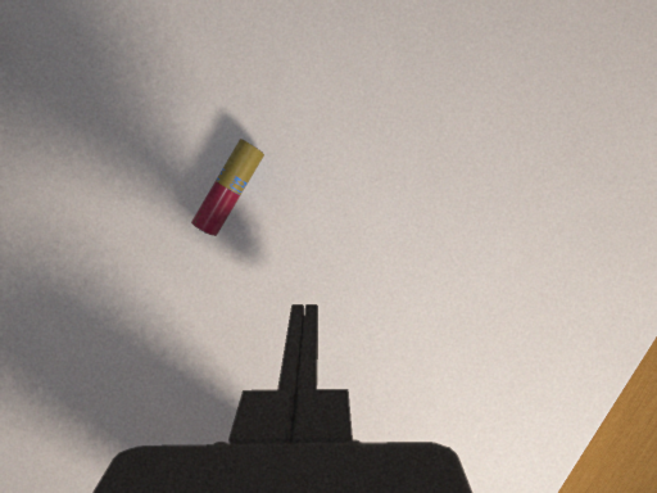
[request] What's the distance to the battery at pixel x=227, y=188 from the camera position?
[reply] The depth is 160 mm.
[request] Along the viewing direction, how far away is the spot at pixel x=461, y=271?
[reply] Its depth is about 202 mm.
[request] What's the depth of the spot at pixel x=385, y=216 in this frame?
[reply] About 189 mm.
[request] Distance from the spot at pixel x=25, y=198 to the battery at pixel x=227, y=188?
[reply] About 100 mm, straight-line.
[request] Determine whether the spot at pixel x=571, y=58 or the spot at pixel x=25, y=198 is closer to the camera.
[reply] Looks like the spot at pixel x=25, y=198.
